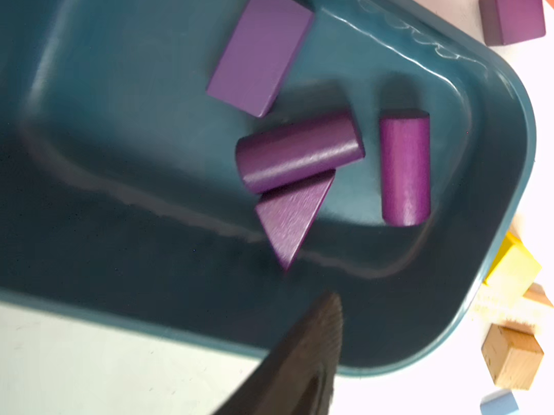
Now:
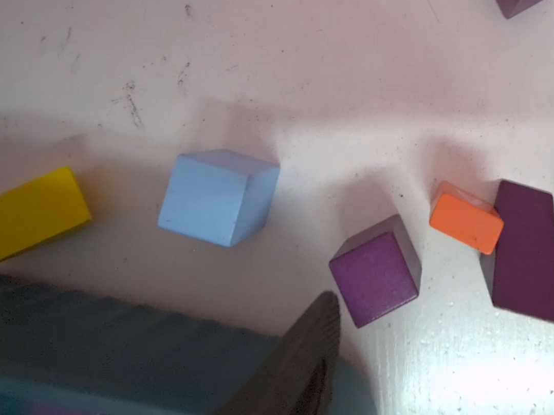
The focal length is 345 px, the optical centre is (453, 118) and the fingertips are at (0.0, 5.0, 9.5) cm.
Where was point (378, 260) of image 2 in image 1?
[527, 2]
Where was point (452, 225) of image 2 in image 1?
out of view
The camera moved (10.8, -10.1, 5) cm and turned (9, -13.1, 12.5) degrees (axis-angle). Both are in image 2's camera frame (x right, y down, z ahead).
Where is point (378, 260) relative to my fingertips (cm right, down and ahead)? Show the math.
In image 1: (527, 2)
Lens distortion: small, but non-square pixels can throw off triangulation
Estimated depth ~ 14.4 cm
Right of the camera ~ -3.1 cm
Down from the camera ~ 5.6 cm
From the fingertips = (right, down, depth) - fingertips = (-3.1, 5.6, 14.4) - (0.0, 5.0, 9.5) = (-3.1, 0.6, 4.9) cm
Is that point where the fingertips would close? no
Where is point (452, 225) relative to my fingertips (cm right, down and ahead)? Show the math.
In image 1: out of view, so can't triangulate
Estimated depth ~ 14.6 cm
Right of the camera ~ 0.0 cm
Down from the camera ~ 4.3 cm
From the fingertips = (right, down, depth) - fingertips = (0.0, 4.3, 14.6) - (0.0, 5.0, 9.5) = (0.0, -0.7, 5.1) cm
Is that point where the fingertips would close? no
